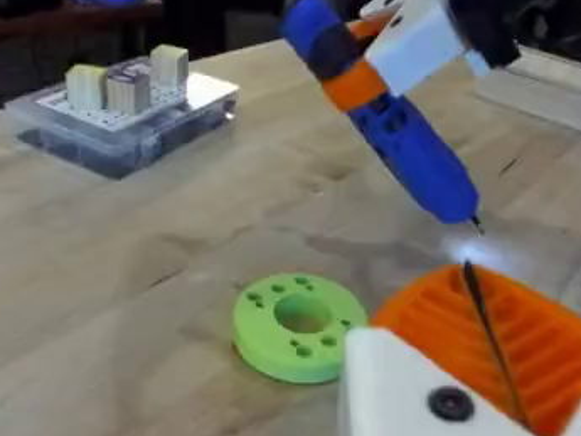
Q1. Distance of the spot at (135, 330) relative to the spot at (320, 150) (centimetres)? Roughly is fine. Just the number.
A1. 32

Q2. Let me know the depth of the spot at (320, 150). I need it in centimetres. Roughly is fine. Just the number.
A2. 65

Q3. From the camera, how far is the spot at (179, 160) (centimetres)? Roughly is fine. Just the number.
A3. 59

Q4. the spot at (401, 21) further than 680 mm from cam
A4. Nope.

